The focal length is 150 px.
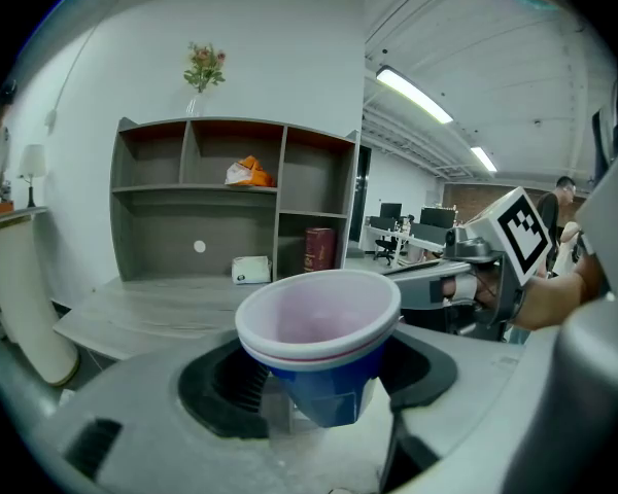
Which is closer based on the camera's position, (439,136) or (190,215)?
(190,215)

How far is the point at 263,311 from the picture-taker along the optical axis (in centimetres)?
10.0

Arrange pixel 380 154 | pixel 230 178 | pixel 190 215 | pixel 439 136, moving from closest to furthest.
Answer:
1. pixel 230 178
2. pixel 190 215
3. pixel 439 136
4. pixel 380 154

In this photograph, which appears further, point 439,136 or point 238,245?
point 439,136

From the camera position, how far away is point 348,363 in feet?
0.192

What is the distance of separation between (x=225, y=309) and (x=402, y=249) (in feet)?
10.699

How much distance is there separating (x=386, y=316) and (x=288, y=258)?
629 mm

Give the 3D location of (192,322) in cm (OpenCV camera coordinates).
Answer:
(-30.1, 19.1, 32.2)

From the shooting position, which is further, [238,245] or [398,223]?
[398,223]

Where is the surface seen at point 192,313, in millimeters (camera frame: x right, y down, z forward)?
(-324, 181, 354)

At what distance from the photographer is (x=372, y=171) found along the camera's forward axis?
10.774 feet

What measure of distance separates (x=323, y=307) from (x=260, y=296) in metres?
0.048

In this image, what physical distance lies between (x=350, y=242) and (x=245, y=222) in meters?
3.343

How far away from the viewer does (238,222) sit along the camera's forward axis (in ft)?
1.920

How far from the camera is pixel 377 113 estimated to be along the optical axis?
1954mm

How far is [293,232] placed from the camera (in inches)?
25.82

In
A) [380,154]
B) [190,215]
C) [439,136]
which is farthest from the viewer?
[380,154]

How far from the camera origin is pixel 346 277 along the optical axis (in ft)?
0.363

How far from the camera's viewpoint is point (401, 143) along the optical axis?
9.458ft

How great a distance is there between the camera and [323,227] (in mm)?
686

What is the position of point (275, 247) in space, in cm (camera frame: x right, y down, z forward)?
(-11.2, 0.2, 51.7)

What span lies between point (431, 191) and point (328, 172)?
5028 mm

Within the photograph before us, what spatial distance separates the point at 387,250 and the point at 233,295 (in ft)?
11.635
